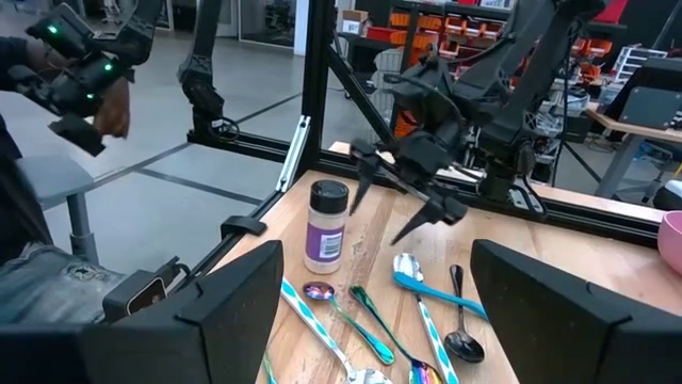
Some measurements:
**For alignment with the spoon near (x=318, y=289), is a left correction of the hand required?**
yes

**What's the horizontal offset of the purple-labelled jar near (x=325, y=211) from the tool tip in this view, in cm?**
Estimate: 3.0 cm to the left.

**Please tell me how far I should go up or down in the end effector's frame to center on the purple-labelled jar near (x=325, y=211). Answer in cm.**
Move 10.1 cm down.

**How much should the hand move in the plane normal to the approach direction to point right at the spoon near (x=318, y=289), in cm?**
The gripper should go 3.9 cm to the left and 18.9 cm down.

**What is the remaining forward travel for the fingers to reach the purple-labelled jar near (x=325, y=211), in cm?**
Something like 26.3 cm.

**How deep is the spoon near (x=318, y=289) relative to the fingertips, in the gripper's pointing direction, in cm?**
It's 23.9 cm.

